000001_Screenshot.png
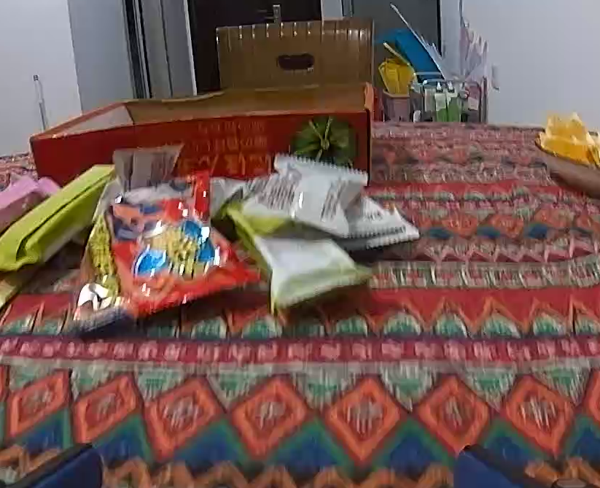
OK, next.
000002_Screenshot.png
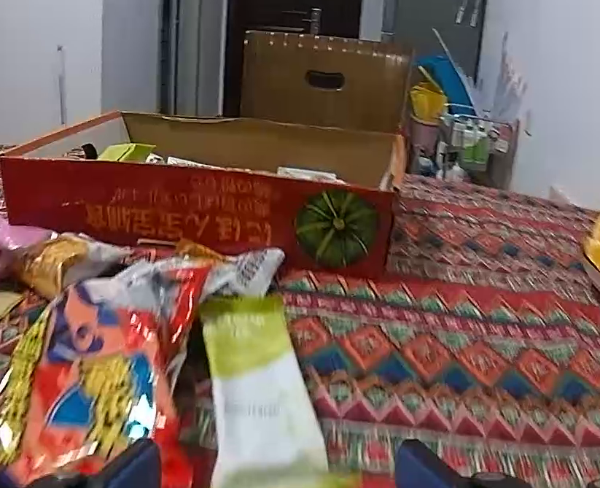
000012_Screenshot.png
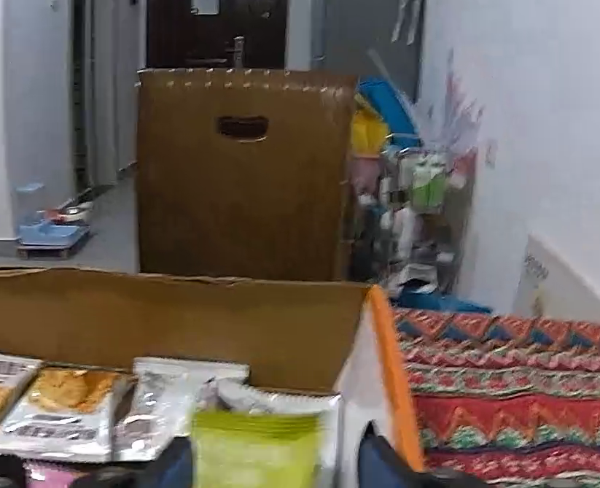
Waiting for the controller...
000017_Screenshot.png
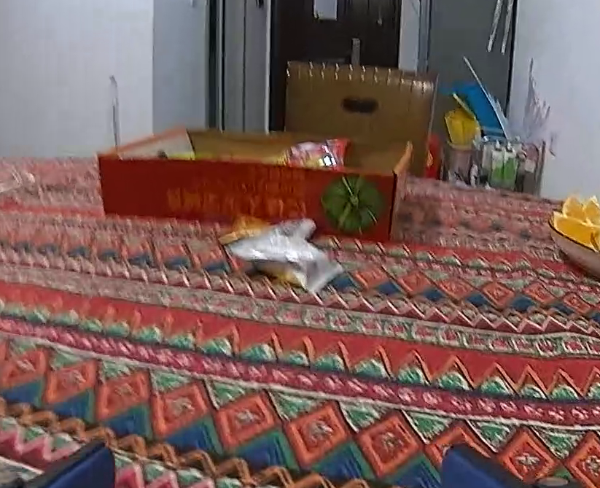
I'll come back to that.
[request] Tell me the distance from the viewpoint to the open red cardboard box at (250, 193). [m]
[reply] ~0.538m
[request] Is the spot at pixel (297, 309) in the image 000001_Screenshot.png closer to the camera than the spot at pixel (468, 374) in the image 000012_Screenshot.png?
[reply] yes
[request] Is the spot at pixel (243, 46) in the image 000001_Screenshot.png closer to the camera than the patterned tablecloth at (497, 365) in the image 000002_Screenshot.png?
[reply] no
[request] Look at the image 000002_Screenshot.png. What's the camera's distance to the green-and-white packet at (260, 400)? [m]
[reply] ~0.220m
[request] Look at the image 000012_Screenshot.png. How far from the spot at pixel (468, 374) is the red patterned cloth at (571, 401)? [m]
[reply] ~0.069m
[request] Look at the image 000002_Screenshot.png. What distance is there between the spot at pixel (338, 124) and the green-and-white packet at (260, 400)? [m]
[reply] ~1.073m
